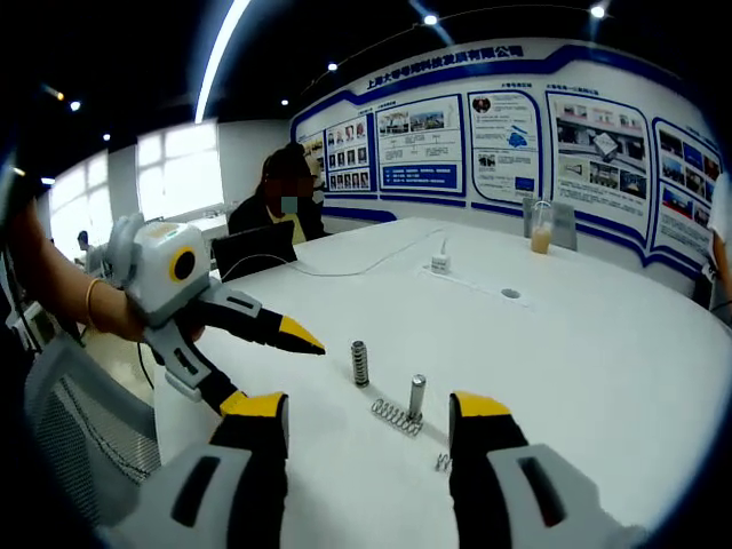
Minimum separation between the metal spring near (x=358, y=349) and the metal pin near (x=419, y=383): 6.1 centimetres
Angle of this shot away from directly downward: 68°
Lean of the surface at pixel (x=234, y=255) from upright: 19°
